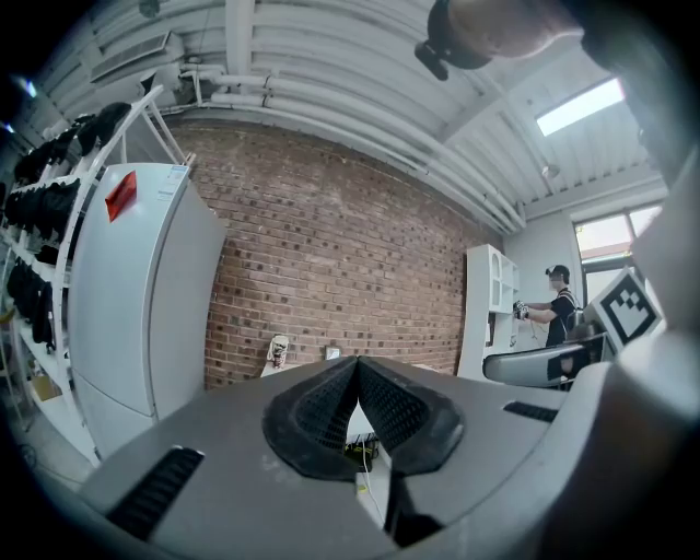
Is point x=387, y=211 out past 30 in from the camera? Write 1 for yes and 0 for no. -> 1
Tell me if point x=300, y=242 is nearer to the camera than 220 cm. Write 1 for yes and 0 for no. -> 1
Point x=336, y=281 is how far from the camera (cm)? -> 109.6
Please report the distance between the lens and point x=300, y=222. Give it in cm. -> 104.7
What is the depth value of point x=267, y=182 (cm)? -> 98.6
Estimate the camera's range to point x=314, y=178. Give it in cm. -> 111.2
